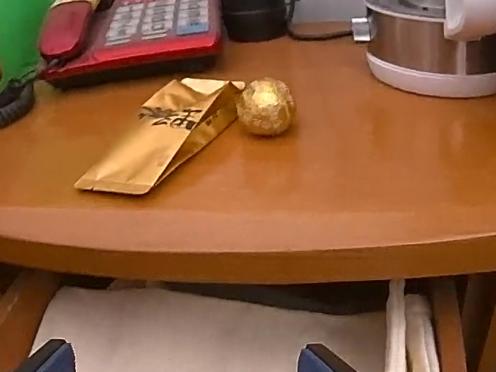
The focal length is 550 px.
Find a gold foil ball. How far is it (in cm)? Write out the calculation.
Position in the image: (265, 108)
Edge pixels: (236, 107), (295, 107)
Apparent size = 295 - 236 = 59 px
Physical size ≈ 3.8 cm
Distance = focal length × physical size / apparent size = 550 × 3.8 / 59 = 35.4 cm
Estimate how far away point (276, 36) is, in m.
0.556
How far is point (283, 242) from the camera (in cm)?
27.2
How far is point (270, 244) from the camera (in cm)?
27.3
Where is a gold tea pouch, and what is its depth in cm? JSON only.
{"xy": [188, 111], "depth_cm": 35.4}
